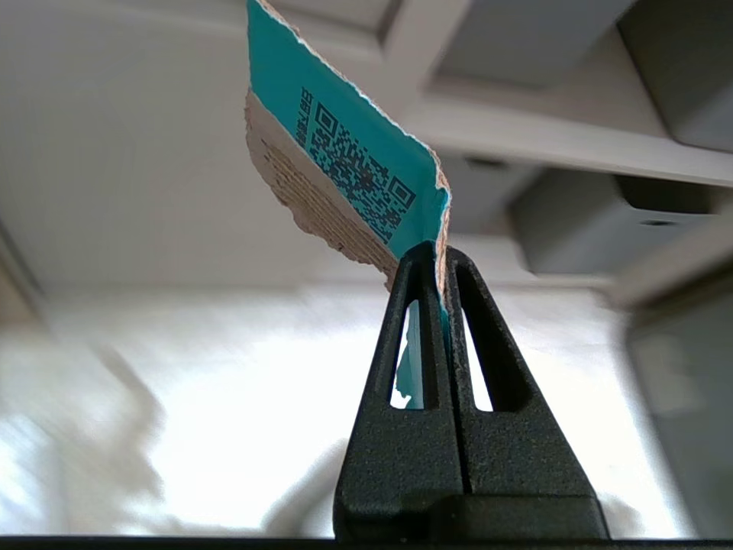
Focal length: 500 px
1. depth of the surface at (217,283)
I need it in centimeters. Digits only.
81.4
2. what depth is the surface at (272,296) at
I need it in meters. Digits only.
0.903
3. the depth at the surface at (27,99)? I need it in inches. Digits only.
17.0
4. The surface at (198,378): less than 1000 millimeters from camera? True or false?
True
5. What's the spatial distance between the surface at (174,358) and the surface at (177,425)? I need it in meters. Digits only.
0.106
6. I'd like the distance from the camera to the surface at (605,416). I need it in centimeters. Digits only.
107.1
